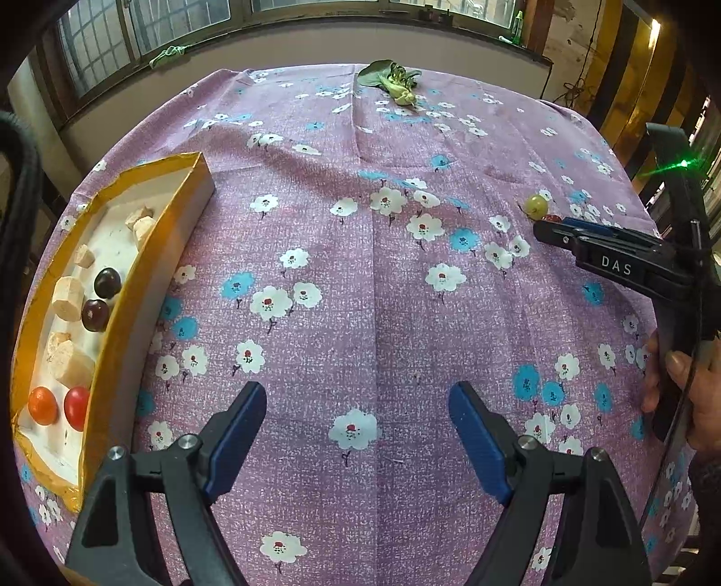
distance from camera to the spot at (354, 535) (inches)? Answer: 4.4 in.
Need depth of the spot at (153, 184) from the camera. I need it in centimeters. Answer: 21.3 cm.
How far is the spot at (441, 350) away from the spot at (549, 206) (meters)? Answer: 0.205 m.
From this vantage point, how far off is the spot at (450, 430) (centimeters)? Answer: 13.8 cm.
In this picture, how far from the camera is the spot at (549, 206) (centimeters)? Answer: 21.8 cm.
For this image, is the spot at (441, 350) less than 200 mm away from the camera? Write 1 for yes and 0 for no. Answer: 1
